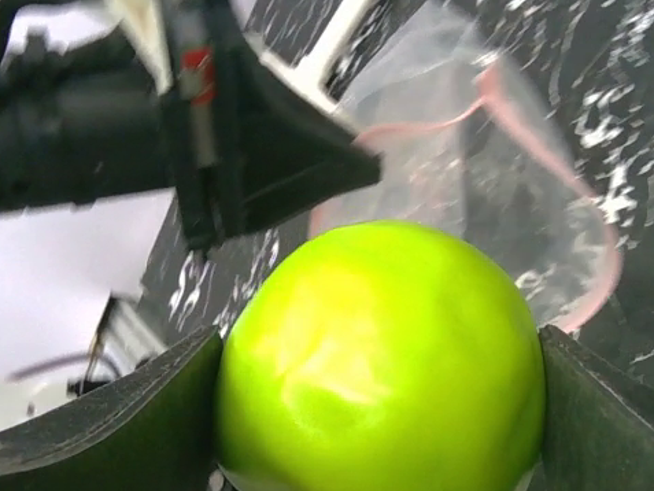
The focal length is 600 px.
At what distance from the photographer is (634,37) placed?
380 mm

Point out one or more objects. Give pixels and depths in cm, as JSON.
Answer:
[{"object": "round bright green fruit", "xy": [383, 383], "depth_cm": 10.7}]

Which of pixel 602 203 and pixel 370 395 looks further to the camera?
pixel 602 203

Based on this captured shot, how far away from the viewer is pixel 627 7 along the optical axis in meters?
0.39

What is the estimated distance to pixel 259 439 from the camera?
115mm

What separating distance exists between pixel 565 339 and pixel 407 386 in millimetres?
41

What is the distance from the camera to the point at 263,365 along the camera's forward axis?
11.8 centimetres

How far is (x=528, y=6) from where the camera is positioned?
458 mm

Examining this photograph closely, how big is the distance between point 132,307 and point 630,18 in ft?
2.30

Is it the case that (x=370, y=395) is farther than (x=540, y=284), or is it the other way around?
(x=540, y=284)

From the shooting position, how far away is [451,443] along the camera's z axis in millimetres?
106

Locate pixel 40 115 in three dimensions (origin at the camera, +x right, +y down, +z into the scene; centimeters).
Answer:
(-9.9, -4.5, 21.8)

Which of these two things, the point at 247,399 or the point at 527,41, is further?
the point at 527,41

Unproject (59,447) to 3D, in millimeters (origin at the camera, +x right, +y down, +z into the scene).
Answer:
(-33, 25, 77)

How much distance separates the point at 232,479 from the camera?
12.8cm

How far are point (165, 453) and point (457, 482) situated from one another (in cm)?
5.2

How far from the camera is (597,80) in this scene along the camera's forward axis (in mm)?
392

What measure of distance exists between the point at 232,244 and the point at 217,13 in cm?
49.0
